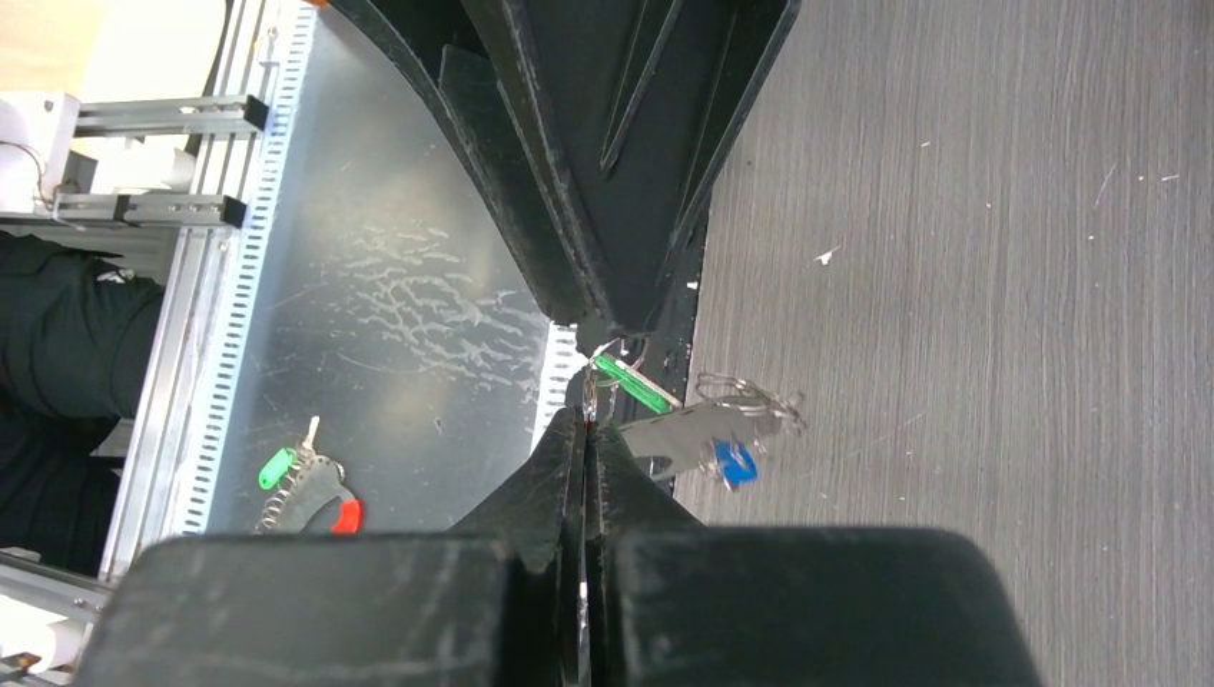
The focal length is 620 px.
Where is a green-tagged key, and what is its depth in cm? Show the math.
Position in the image: (279, 464)
Opposite edges: (261, 485), (291, 449)
Size in the image = √((291 − 261)² + (485 − 449)²) = 47 px
True size ≈ 4.8 cm
Depth = focal length × true size ÷ size in the image = 620 × 4.8 ÷ 47 = 63.3 cm
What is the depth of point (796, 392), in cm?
49.7
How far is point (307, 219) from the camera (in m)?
0.652
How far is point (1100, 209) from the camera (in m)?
0.459
